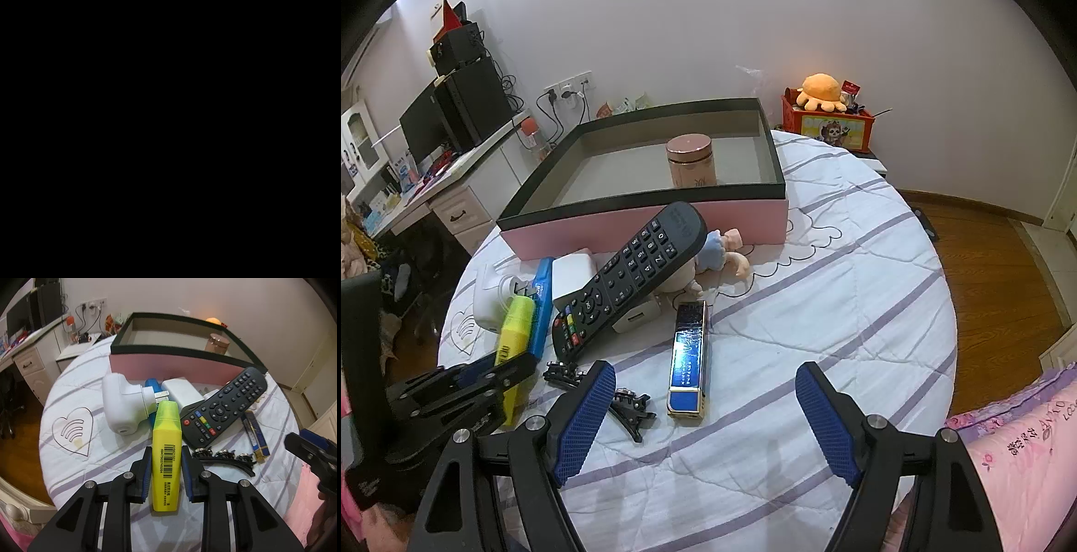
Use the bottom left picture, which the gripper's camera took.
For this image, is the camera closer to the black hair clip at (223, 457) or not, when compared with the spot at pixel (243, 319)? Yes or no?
Yes

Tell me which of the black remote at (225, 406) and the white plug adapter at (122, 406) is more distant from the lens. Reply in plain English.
Of the pair the black remote at (225, 406) and the white plug adapter at (122, 406), the one farther out is the black remote.

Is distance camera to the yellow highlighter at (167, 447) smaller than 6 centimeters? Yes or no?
No

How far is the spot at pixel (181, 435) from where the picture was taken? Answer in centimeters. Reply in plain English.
The camera sees the spot at pixel (181, 435) at a depth of 11.1 centimeters.

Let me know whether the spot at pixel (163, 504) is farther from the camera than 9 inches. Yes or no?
No

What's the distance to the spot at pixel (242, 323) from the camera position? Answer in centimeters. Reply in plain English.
From the lens, the spot at pixel (242, 323) is about 90.0 centimeters away.

